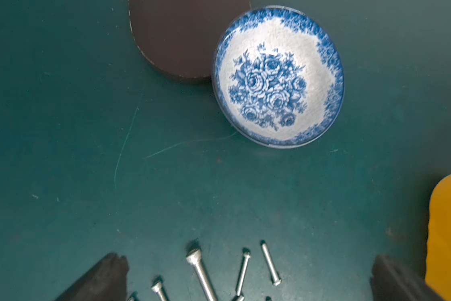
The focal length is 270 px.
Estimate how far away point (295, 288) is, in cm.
24.3
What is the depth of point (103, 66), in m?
0.261
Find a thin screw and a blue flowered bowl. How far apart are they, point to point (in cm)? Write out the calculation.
Thin screw: pixel (266, 252), depth ~ 24.4 cm
Blue flowered bowl: pixel (276, 81), depth ~ 27.3 cm
Difference in the image plane ~ 14.9 cm
Depth difference = 27.3 - 24.4 = 2.9 cm
Distance = sqrt(difference in the image plane**2 + depth difference**2) = sqrt(14.9**2 + 2.9**2) = 15.2 cm
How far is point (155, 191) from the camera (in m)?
0.244
